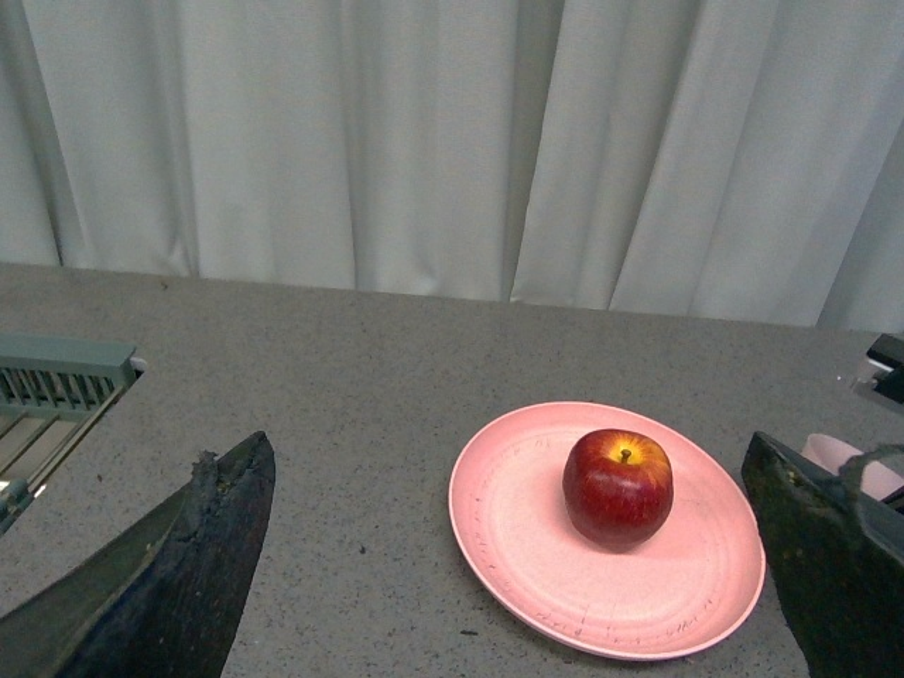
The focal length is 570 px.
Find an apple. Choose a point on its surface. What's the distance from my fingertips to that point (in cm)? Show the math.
Where the fingertips would meet: pixel (508, 449), depth ~ 10.2 cm
Apple: pixel (616, 479), depth ~ 37.8 cm
Forward = object depth - fingertip depth = 37.8 - 10.2 = 27.6 cm
Right of the fingertips ~ 10.1 cm
Down from the fingertips ~ 7.0 cm
Distance = sqrt(forward**2 + right**2 + down**2) = sqrt(27.6**2 + 10.1**2 + 7.0**2) = 30.2 cm
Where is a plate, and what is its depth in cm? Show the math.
Location: (667, 599)
Edge pixels: (459, 456), (753, 604)
Size in the image = sqrt((753 - 459)**2 + (604 - 456)**2) = 329 px
True size ~ 22.4 cm
Distance = focal length * true size / size in the image = 570 * 22.4 / 329 = 38.8 cm
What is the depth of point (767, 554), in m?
0.092
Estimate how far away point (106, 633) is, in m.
0.059
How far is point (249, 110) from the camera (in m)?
0.635
